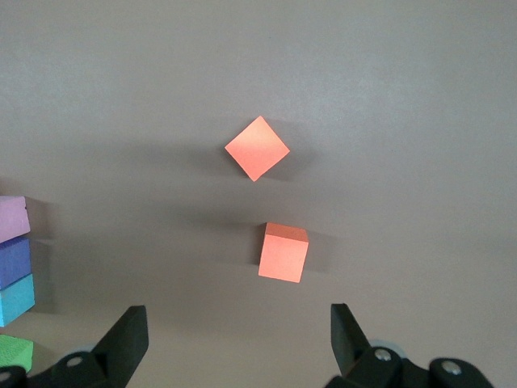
lateral correction for the orange cubes: right
tool tip to the orange cubes along axis (centimeters): 26
